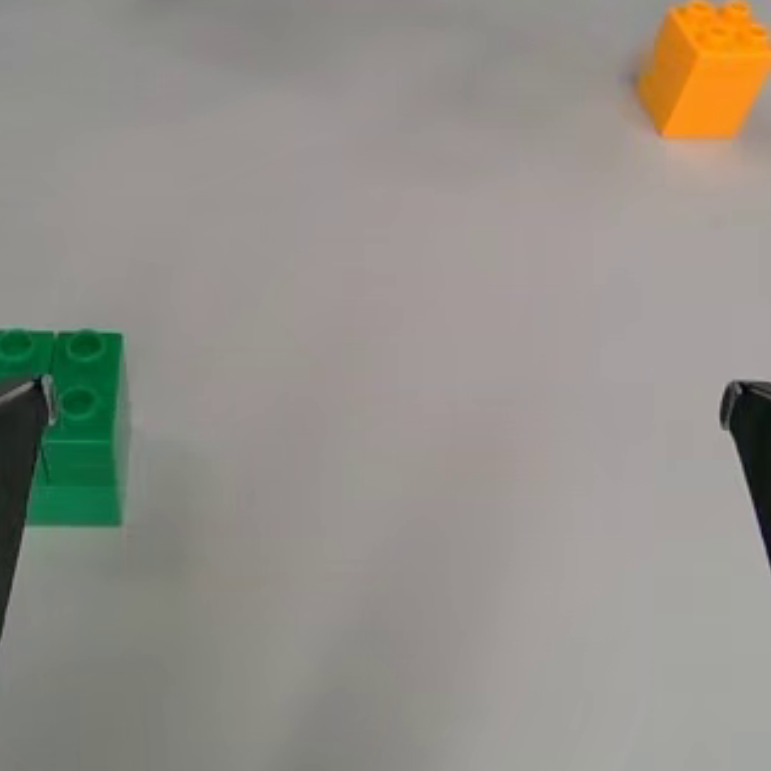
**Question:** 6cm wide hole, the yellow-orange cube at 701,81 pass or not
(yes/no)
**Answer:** yes

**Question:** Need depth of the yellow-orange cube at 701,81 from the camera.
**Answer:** 32.3cm

